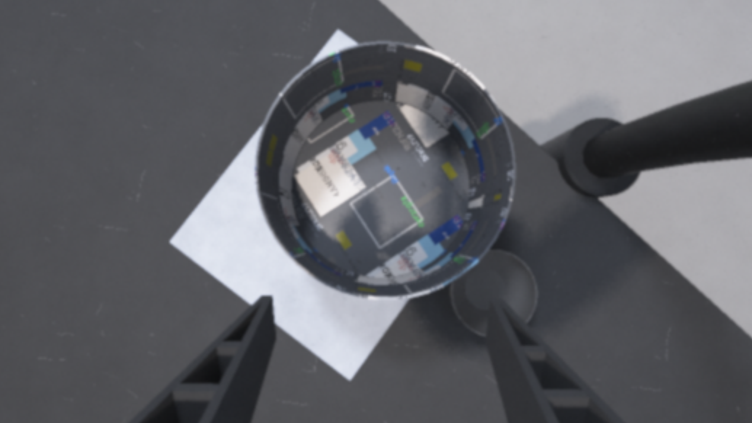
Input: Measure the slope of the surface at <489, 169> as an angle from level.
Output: about 89 degrees
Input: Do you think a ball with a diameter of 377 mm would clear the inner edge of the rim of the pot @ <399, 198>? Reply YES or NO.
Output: NO
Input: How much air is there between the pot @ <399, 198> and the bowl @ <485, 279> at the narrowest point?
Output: about 15 mm
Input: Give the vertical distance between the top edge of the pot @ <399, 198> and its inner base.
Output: about 149 mm
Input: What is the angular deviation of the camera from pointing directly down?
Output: about 3 degrees
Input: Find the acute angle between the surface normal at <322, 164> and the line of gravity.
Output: about 0 degrees
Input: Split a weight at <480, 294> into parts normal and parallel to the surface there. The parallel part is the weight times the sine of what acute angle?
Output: about 0 degrees
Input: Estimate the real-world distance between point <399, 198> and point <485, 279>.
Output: about 133 mm
